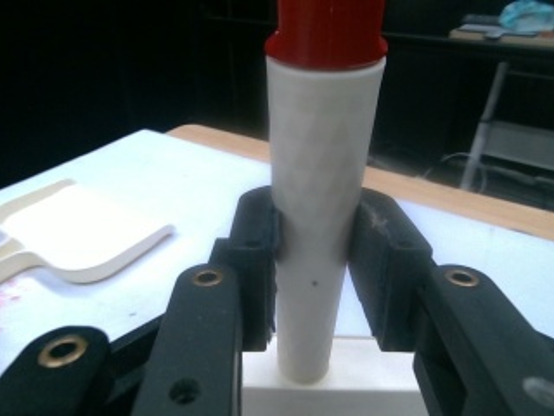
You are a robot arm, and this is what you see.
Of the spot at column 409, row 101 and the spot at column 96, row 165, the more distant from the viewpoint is the spot at column 409, row 101.
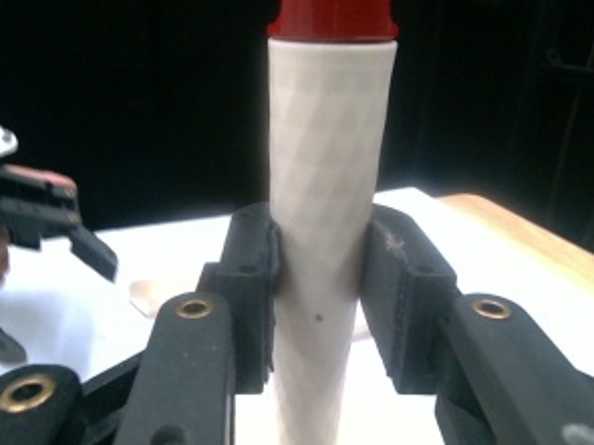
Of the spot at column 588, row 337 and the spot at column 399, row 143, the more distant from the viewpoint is the spot at column 399, row 143.
